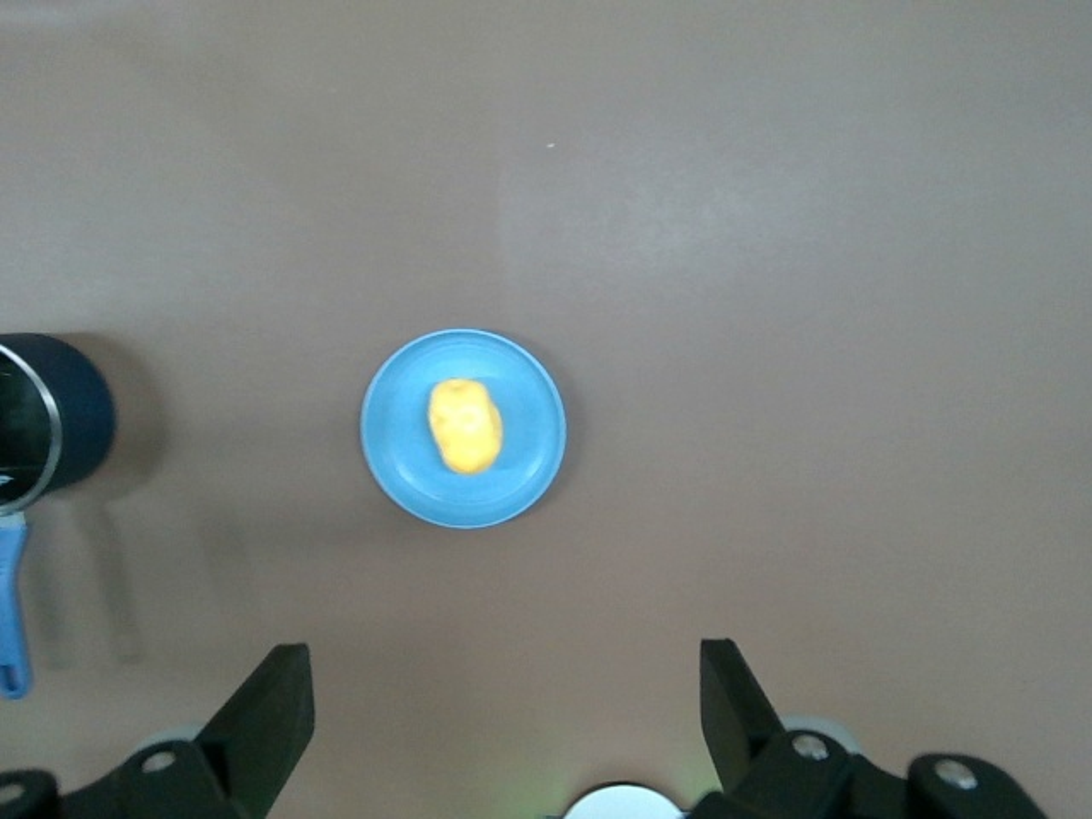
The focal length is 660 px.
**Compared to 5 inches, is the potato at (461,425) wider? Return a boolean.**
false

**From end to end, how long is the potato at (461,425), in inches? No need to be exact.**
4 inches

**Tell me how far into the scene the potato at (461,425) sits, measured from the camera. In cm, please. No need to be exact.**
59 centimeters

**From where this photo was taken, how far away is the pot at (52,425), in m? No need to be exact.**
0.58 meters

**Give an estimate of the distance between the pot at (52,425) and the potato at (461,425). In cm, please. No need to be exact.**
36 centimeters

